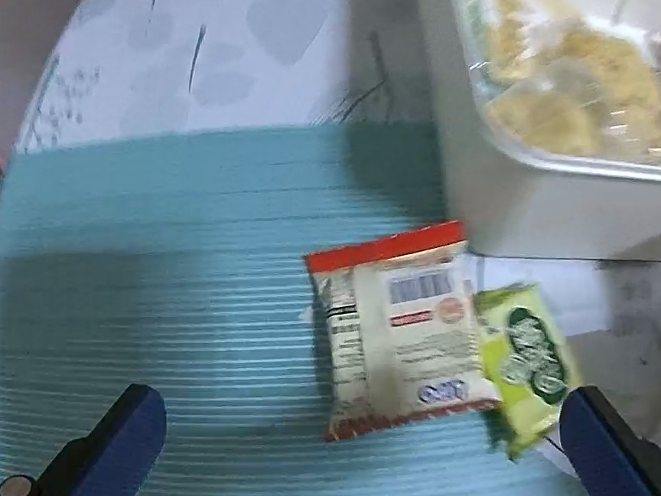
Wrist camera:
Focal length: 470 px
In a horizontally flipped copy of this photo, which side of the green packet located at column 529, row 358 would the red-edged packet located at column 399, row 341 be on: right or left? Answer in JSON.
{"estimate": "right"}
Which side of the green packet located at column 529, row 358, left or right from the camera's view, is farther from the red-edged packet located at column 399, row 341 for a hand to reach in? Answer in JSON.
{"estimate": "right"}
